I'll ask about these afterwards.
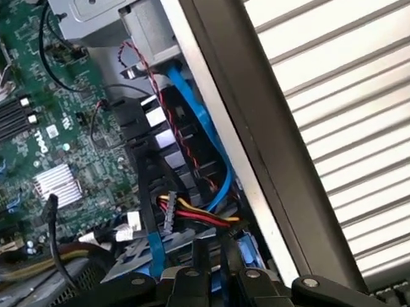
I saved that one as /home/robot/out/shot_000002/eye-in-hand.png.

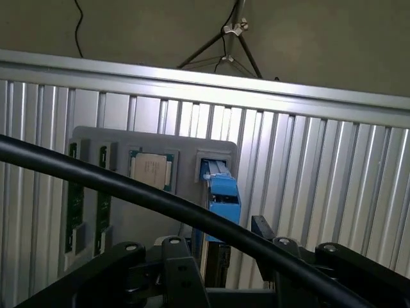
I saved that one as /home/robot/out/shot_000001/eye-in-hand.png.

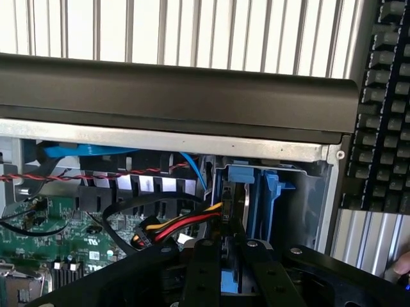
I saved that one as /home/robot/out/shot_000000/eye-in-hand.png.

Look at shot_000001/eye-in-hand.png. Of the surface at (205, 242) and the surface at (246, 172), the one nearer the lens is the surface at (205, 242).
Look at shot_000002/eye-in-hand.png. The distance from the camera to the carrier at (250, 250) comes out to 9.0 in.
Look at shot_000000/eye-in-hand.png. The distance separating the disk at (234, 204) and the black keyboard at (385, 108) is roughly 8.7 in.
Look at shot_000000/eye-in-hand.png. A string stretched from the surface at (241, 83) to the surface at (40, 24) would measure 11.6 in.
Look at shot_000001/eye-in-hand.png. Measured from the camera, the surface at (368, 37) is 44.3 in away.
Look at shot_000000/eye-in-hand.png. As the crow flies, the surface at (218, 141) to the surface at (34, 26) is 12.0 in.
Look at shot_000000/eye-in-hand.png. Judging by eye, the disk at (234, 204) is 6.6 in from the camera.
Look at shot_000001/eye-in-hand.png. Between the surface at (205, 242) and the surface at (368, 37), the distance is 53.1 in.
